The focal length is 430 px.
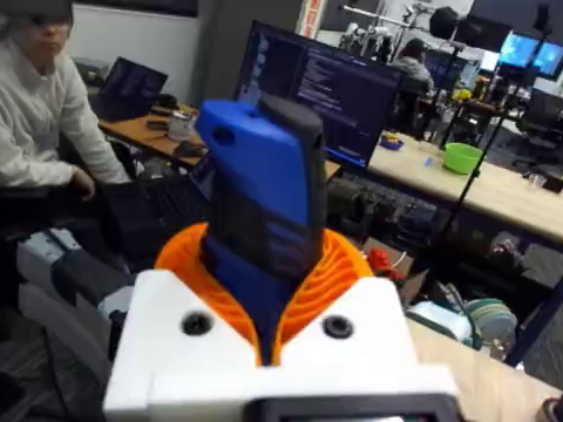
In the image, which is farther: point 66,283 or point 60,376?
point 60,376

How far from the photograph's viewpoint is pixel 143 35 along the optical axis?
8.834ft

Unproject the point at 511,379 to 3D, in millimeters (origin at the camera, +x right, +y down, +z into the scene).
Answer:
(437, 321, 852)

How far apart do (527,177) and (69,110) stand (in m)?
2.57

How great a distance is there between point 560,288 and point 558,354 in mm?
649

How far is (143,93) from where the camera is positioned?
75.88 inches

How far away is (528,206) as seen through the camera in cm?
219.7

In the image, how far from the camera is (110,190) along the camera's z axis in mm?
1091

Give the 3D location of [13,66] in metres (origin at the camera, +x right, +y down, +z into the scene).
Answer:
(-0.783, -0.424, 1.198)

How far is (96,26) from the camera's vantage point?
2.34 m

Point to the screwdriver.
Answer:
(259, 176)

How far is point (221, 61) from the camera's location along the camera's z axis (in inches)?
125.79

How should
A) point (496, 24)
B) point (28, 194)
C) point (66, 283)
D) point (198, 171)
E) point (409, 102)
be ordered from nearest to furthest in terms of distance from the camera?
1. point (66, 283)
2. point (198, 171)
3. point (28, 194)
4. point (409, 102)
5. point (496, 24)

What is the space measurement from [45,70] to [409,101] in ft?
10.95

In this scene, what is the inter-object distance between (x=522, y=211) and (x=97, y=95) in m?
2.06

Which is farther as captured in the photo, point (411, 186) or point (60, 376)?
point (411, 186)

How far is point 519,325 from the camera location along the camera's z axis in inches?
84.39

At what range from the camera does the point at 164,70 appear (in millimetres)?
3016
